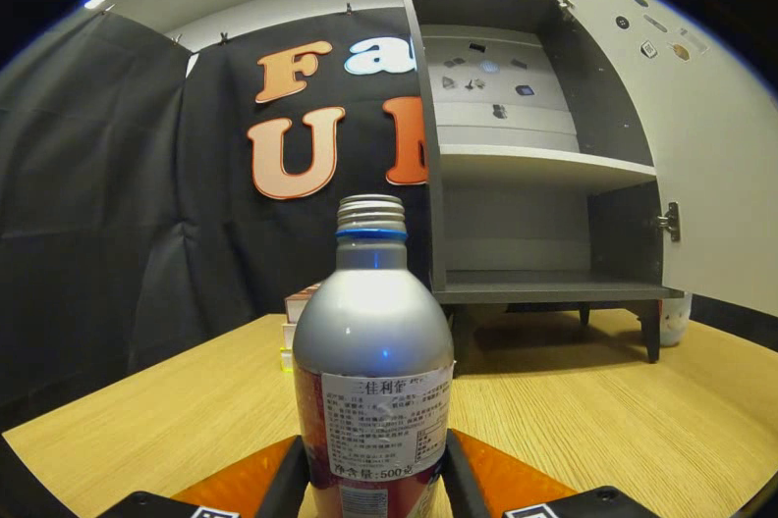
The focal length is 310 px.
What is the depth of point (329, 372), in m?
0.095
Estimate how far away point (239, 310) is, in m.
0.972
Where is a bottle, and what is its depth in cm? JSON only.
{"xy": [371, 349], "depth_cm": 9.3}
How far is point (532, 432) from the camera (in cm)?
25.5
